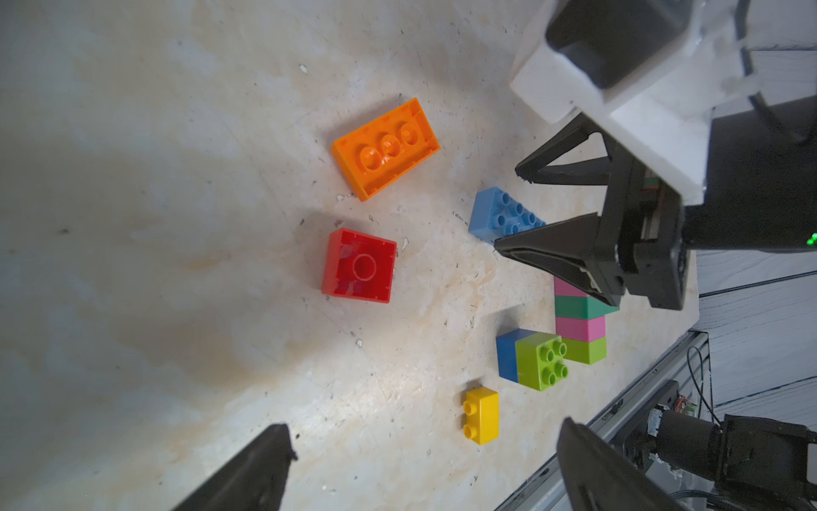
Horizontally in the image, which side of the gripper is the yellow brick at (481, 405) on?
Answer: Right
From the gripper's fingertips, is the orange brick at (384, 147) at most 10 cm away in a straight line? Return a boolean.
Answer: False
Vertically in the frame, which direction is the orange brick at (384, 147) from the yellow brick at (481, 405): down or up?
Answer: Up
